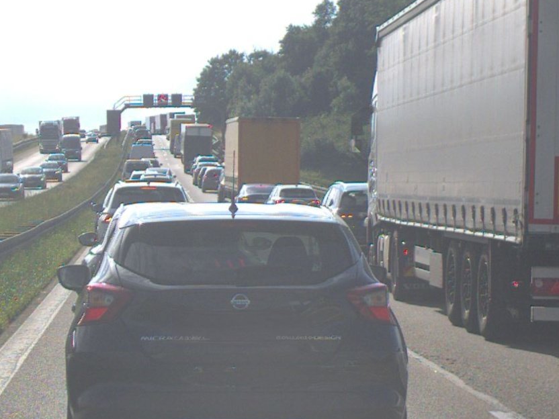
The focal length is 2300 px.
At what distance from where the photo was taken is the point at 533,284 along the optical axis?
2100 cm

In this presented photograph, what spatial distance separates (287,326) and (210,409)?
556 millimetres

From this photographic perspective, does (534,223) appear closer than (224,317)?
No

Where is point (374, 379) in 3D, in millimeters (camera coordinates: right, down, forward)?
(463, 825, 11277)

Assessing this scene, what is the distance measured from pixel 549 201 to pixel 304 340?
10045 mm

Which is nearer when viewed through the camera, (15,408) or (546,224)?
(15,408)

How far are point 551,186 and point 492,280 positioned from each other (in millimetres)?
4528

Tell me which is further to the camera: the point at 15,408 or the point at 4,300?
the point at 4,300

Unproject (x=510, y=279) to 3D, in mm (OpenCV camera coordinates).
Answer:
(2359, 712, 23699)

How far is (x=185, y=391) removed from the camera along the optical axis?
36.6 ft

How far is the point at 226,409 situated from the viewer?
36.3 feet

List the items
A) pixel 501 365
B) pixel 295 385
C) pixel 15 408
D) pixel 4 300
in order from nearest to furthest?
pixel 295 385
pixel 15 408
pixel 501 365
pixel 4 300

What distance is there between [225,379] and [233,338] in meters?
0.23

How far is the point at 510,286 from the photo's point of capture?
2366cm

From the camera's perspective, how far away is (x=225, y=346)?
1112cm

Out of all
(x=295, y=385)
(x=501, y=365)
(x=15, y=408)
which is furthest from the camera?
(x=501, y=365)

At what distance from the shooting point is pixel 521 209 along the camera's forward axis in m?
21.4

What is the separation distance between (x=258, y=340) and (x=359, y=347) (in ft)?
1.63

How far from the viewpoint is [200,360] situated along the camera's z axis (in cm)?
1122

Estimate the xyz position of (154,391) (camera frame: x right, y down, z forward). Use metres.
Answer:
(-0.61, 0.88, 11.16)

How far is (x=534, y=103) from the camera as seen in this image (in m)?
20.9

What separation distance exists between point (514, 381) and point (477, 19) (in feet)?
25.4

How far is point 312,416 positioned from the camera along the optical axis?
11.1m
